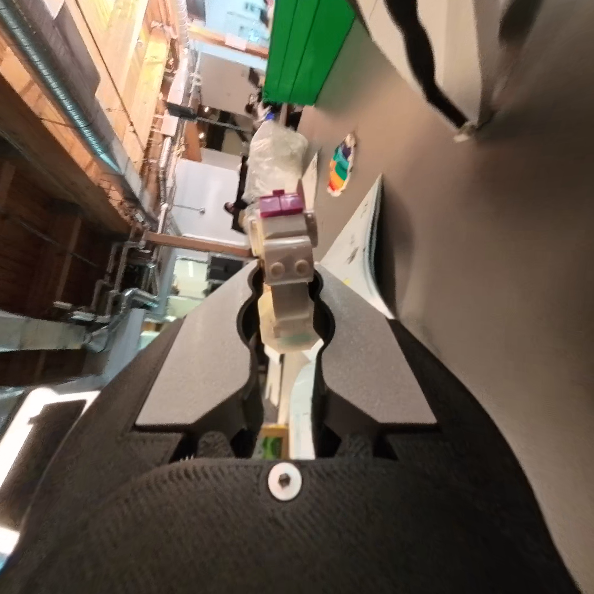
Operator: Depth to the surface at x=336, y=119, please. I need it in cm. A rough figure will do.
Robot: 37 cm
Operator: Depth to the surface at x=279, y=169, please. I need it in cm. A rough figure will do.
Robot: 50 cm
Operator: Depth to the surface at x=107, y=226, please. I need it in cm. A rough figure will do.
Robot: 435 cm
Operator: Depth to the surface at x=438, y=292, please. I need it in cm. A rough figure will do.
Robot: 14 cm
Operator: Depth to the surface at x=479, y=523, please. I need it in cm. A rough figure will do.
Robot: 5 cm
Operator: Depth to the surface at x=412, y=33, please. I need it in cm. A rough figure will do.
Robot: 12 cm
